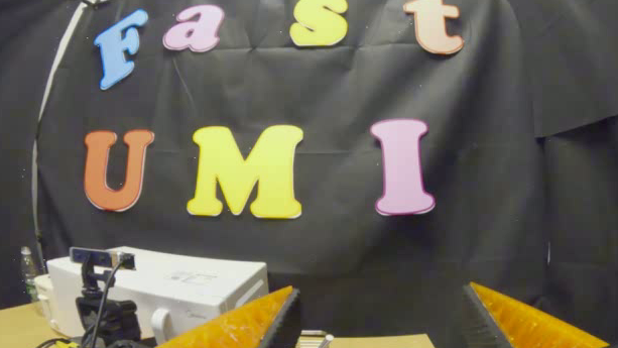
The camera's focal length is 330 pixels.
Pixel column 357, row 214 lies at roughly 86.7 cm from the camera.
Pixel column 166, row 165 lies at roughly 94.5 cm from the camera.
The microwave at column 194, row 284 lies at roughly 52.3 cm from the camera.
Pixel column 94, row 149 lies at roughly 92.4 cm from the camera.
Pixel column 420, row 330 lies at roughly 79.0 cm from the camera.
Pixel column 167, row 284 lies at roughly 50.8 cm from the camera.
